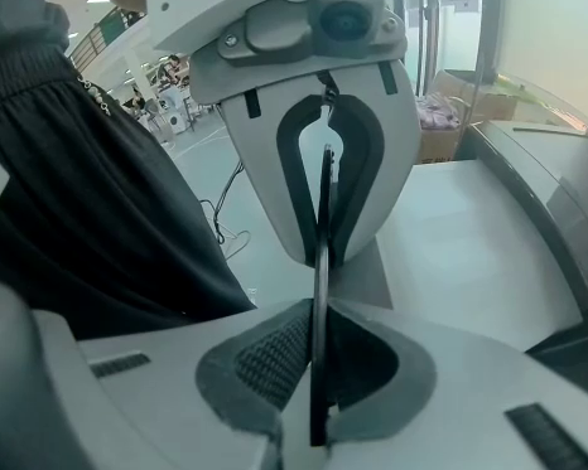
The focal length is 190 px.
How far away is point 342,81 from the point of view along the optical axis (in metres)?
0.078

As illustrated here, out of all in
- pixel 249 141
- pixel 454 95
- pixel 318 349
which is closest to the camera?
pixel 318 349

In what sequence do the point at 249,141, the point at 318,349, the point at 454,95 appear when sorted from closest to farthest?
1. the point at 318,349
2. the point at 249,141
3. the point at 454,95

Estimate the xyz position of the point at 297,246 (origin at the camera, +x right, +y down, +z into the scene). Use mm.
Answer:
(2, 7, 115)

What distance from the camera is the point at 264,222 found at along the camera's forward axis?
4.151ft

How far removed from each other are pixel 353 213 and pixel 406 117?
0.207ft

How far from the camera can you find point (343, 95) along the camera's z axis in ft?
0.267

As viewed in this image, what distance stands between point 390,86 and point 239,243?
123.4 cm

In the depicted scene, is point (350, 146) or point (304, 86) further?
point (350, 146)

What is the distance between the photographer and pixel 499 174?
0.105 meters

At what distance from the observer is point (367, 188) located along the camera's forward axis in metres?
0.098

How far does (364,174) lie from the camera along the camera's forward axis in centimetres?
9.6

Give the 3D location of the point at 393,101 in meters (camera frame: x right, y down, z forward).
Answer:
(0.052, -0.072, 0.078)

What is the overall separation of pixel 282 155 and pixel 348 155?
4.2 cm

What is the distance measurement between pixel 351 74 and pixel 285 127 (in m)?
0.047

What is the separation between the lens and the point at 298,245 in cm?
11.5

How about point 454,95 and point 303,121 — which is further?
point 454,95

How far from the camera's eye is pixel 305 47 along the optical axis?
6.6 cm

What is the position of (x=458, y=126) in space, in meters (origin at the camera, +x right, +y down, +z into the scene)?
(0.809, -0.522, 0.628)

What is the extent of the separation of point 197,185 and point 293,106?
2.095m

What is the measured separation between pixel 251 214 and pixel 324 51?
1315 mm

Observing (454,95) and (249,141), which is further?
(454,95)

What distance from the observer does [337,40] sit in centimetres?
6.1
